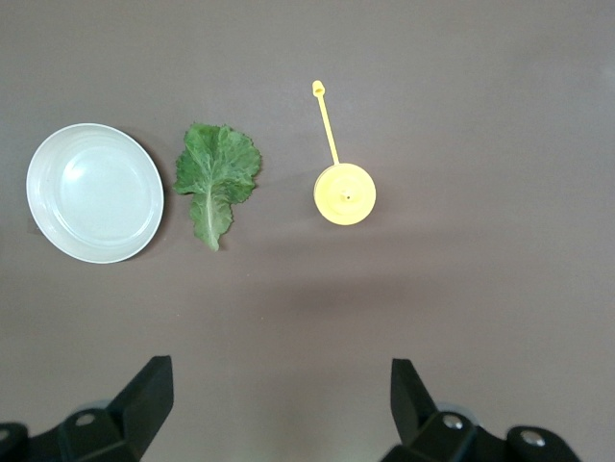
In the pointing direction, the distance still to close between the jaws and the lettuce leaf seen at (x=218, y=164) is 373 millimetres.
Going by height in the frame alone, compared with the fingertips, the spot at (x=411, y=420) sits lower.
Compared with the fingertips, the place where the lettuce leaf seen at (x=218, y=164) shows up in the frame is higher.
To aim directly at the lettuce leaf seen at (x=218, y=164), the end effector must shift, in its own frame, up.
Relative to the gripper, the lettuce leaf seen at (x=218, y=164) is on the left.
